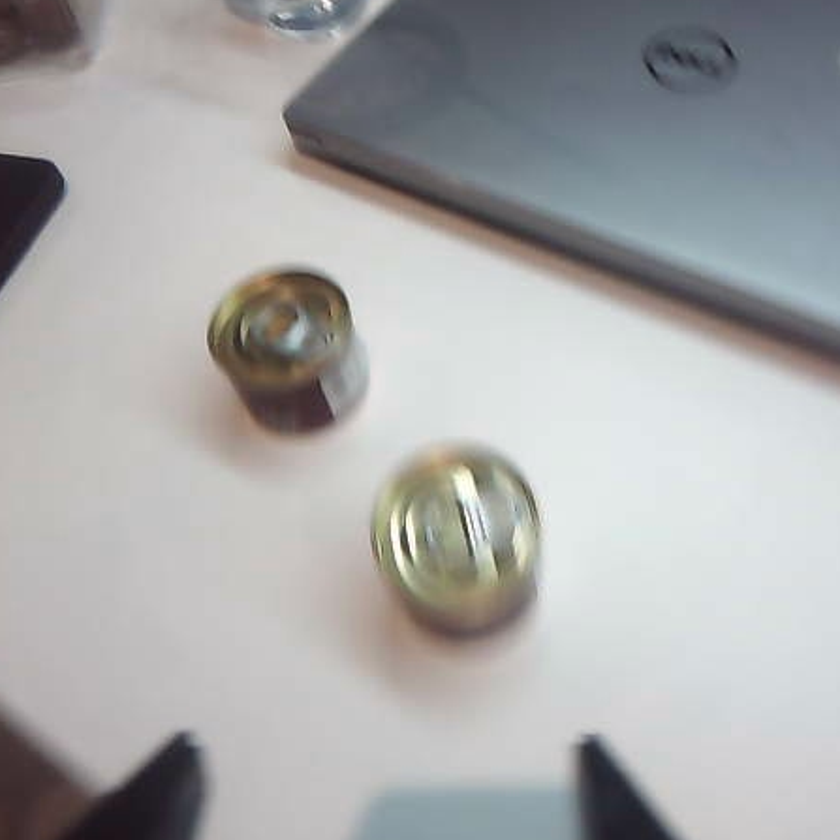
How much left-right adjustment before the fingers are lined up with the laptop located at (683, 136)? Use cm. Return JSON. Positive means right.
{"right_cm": 9.6}
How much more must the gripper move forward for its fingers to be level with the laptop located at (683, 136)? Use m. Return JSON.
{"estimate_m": 0.331}
